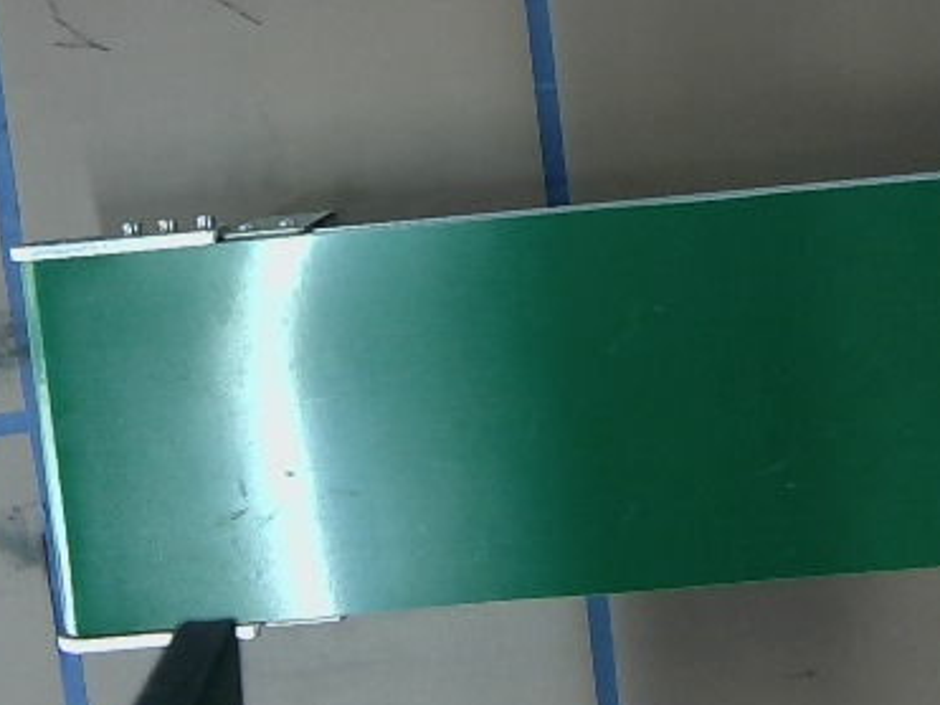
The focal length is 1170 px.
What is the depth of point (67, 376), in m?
0.451
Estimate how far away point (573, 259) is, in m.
0.444
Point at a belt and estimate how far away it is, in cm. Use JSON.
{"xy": [698, 394], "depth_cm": 44.7}
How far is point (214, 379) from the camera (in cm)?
45.1
